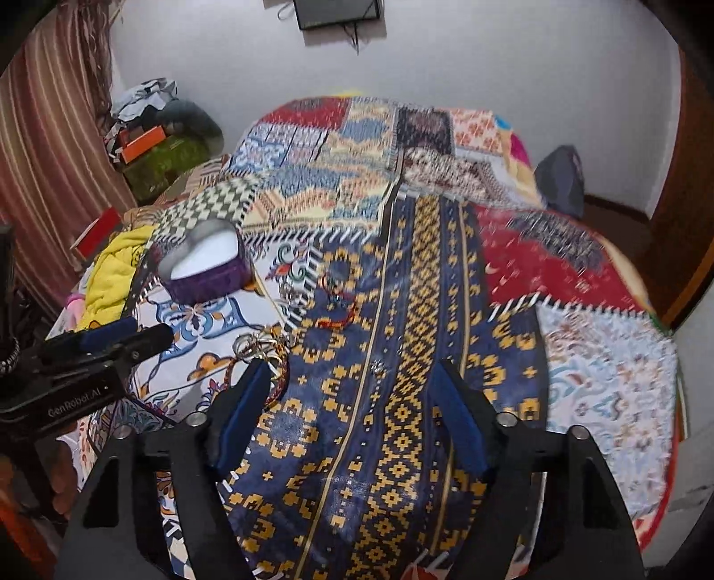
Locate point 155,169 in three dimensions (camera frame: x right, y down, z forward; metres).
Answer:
(-1.126, -0.736, 1.191)

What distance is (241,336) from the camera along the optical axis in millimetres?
214

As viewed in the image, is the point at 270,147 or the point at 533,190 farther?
the point at 270,147

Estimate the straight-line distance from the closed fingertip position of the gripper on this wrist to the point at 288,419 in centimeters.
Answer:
7.0

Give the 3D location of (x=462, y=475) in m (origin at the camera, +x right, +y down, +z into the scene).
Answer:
(0.055, 0.085, 0.102)

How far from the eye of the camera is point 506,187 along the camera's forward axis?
18.20 inches

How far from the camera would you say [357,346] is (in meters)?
0.199

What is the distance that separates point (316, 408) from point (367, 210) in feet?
0.609

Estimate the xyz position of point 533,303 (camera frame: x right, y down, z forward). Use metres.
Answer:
(0.120, 0.005, 0.149)

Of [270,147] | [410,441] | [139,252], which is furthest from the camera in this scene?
[270,147]

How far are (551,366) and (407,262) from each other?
15.2 centimetres

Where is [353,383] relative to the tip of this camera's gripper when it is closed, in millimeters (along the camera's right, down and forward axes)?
(2, 23, 53)

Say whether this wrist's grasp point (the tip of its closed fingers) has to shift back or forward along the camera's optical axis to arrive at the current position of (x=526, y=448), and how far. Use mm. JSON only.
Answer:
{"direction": "back", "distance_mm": 73}

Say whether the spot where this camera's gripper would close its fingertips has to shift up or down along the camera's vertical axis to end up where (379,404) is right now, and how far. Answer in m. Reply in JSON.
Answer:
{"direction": "down", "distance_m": 0.034}

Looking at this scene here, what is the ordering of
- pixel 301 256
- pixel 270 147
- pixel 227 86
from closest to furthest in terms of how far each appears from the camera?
pixel 301 256 → pixel 270 147 → pixel 227 86

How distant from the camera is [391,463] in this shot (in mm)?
133

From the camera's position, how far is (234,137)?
1.455 metres

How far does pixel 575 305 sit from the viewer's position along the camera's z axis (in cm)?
14.5

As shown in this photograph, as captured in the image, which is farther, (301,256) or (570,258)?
(301,256)

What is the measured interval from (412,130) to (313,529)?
0.719m

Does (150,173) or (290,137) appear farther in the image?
(150,173)

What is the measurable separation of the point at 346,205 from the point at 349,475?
250 millimetres

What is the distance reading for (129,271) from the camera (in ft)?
1.432

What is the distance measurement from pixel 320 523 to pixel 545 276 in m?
0.215

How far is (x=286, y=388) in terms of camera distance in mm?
180

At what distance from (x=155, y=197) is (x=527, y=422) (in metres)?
1.947

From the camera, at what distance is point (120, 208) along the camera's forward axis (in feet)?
4.238
